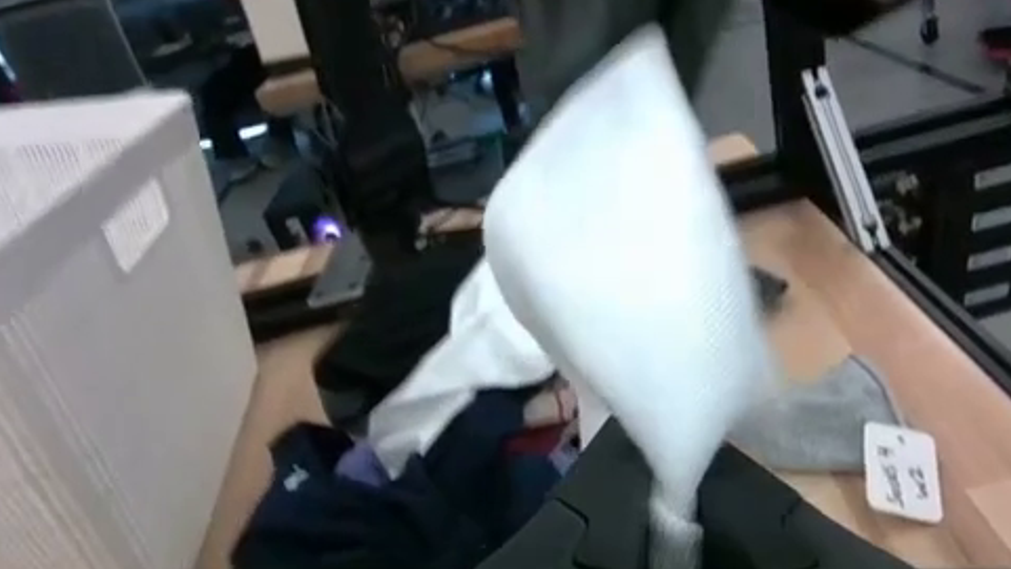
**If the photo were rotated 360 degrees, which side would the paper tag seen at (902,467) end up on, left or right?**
right

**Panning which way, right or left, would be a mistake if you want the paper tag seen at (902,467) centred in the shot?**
left

